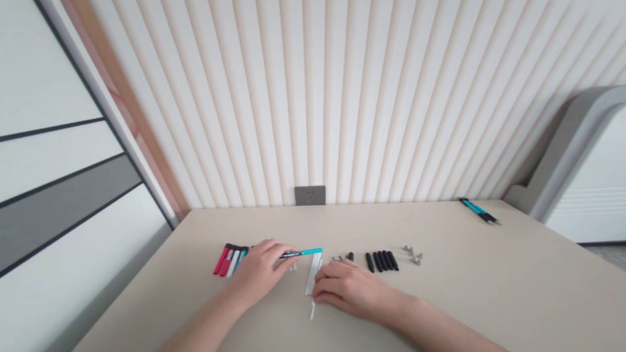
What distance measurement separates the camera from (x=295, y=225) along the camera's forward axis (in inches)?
22.16

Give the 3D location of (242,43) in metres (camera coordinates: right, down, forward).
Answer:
(-0.128, -0.319, 0.350)

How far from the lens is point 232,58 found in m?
0.364

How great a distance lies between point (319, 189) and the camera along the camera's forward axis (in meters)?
0.605

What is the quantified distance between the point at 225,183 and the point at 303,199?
22.5cm

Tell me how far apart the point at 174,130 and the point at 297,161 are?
29.9 centimetres

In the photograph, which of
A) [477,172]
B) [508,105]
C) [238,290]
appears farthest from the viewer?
[477,172]

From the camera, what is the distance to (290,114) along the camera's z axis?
452mm

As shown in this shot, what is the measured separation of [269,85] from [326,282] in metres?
0.483

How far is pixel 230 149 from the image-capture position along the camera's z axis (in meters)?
0.503

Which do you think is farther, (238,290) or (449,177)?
(449,177)

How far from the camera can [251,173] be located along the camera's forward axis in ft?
1.828

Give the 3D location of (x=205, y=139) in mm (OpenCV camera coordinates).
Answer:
(-253, -116, 479)

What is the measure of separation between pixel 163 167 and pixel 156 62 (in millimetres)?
314

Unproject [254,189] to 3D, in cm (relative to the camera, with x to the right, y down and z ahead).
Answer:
(-16.5, 4.9, 59.8)

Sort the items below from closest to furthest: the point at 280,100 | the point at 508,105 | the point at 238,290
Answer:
the point at 238,290
the point at 280,100
the point at 508,105

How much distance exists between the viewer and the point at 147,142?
475mm

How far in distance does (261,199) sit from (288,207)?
0.281 feet

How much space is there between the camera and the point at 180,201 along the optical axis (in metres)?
0.615

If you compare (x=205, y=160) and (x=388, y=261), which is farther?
(x=205, y=160)

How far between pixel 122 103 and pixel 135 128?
0.073 metres

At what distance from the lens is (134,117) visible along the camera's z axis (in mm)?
433

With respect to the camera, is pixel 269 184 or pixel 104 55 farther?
pixel 269 184
